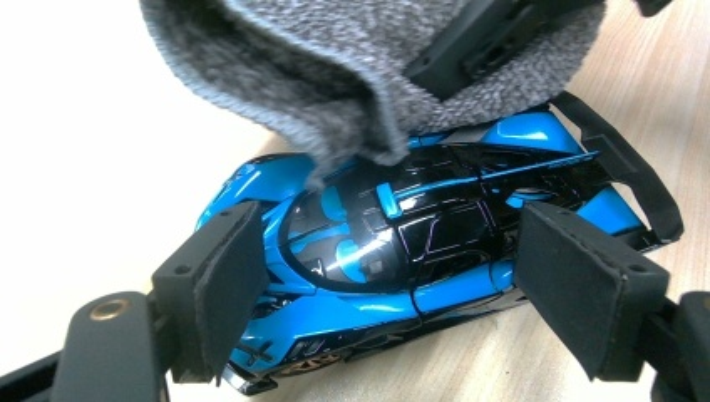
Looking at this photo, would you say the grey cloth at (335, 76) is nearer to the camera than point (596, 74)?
Yes
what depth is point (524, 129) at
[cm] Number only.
12.9
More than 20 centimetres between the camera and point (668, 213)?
No
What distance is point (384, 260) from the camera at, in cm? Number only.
10.1
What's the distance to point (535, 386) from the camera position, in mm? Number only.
112
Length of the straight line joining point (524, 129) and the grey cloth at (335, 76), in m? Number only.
0.072
